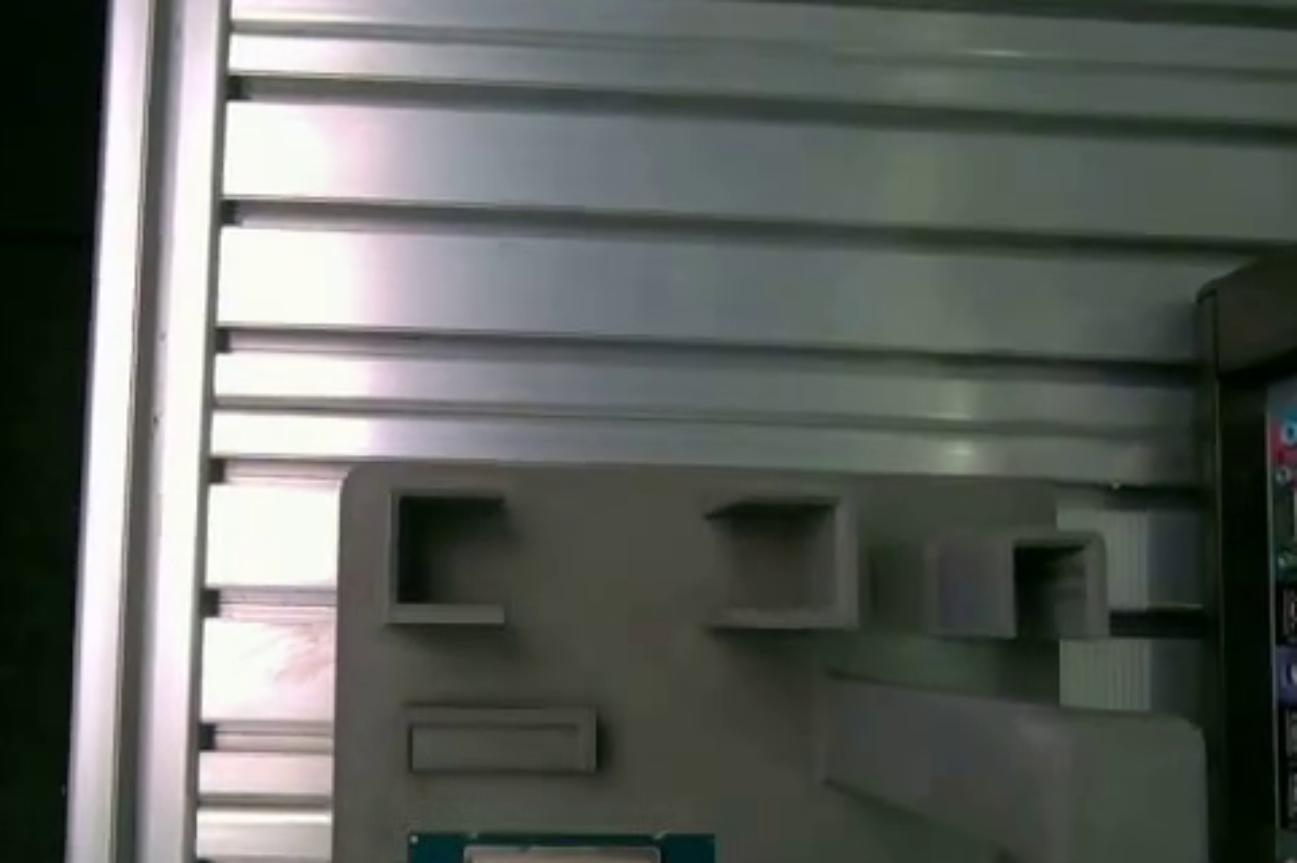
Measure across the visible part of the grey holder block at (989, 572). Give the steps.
Actual size ≈ 2.9 cm
Edges: (989, 532), (989, 637)
Size in the image = 637 − 532 = 105 px
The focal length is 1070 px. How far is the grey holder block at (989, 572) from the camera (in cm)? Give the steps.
Depth = focal length × actual size ÷ size in the image = 1070 × 2.9 ÷ 105 = 29.6 cm
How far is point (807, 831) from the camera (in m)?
0.32
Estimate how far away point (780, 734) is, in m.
0.32
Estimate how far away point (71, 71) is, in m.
1.16
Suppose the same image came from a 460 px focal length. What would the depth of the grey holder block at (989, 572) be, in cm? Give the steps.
Depth = focal length × actual size ÷ size in the image = 460 × 2.9 ÷ 105 = 12.7 cm
